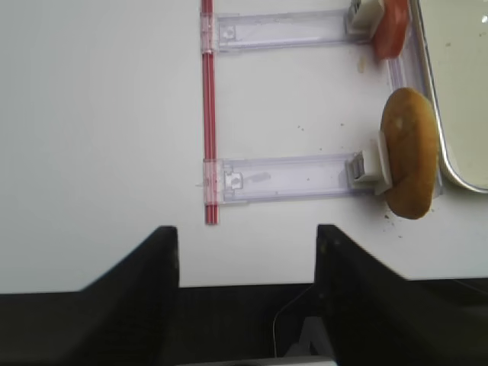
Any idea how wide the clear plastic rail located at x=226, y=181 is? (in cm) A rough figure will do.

Roughly 4 cm.

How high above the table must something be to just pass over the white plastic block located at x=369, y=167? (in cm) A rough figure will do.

Roughly 6 cm.

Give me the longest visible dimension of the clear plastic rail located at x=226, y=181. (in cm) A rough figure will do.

Roughly 12 cm.

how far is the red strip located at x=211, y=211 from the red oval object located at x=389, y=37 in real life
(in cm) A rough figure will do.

Roughly 20 cm.

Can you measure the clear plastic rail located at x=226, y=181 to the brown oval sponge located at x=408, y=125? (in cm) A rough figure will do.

Roughly 15 cm.

